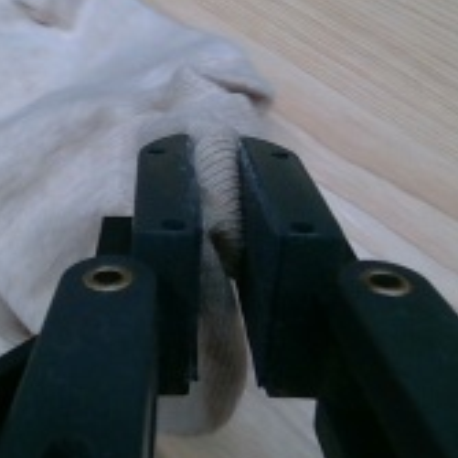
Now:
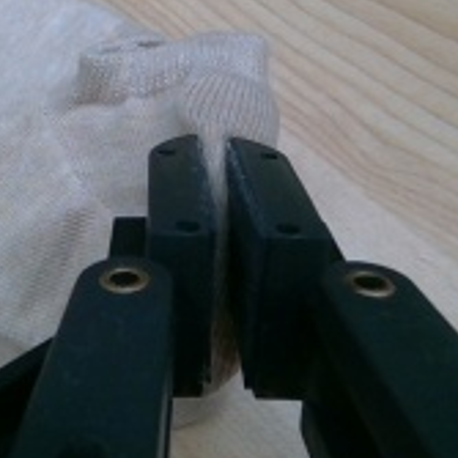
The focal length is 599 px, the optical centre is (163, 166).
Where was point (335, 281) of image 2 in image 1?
on the gripper
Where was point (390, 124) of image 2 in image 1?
hidden
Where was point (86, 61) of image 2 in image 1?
out of view
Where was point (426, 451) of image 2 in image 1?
on the gripper
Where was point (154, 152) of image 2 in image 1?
on the gripper
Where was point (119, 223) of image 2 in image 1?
on the gripper
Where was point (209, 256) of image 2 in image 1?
on the gripper
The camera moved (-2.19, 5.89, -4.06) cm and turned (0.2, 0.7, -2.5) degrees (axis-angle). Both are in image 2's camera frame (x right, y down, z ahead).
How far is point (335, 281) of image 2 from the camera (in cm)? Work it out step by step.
In image 1: it moves with the camera, so can't triangulate
Estimated depth ~ 7.1 cm
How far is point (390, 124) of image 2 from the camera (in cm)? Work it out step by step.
In image 1: hidden, so can't triangulate
Estimated depth ~ 17.2 cm
